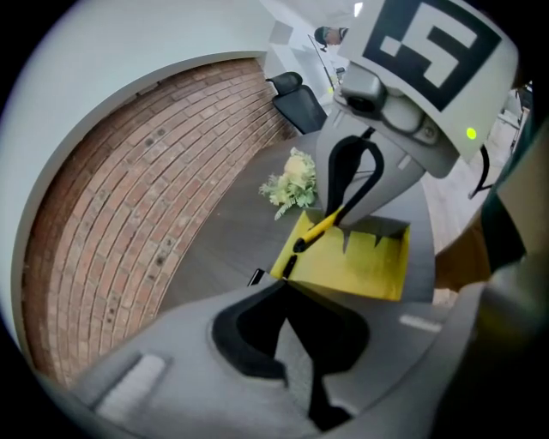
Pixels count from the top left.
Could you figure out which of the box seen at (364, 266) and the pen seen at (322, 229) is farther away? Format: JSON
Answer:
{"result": "box"}
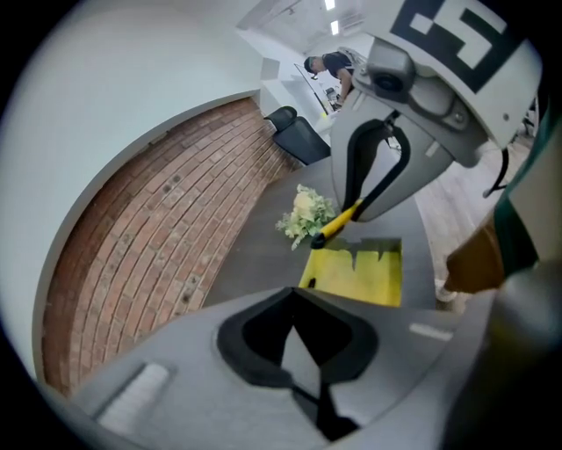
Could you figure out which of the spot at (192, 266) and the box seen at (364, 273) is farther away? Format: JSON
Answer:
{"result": "spot at (192, 266)"}
